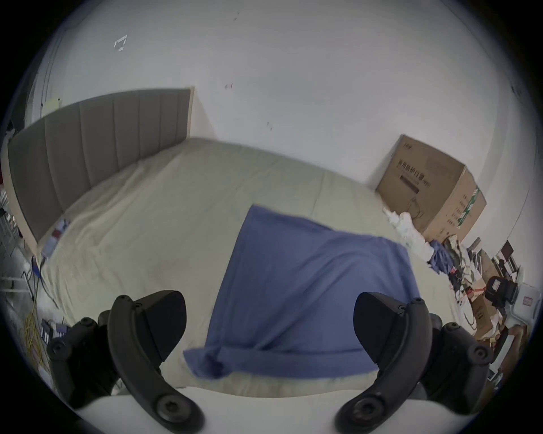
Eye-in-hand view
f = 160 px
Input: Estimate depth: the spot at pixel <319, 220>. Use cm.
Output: 53.0cm.
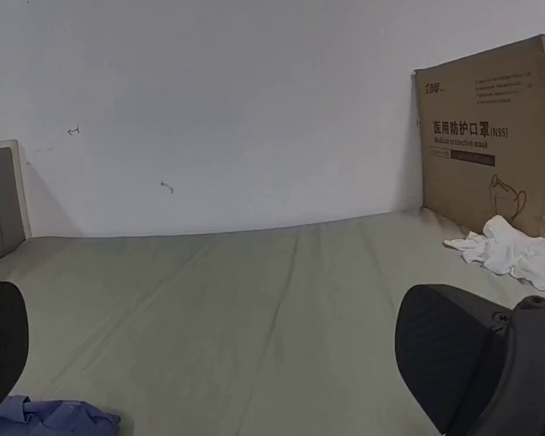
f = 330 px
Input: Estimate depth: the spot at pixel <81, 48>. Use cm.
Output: 92.7cm.
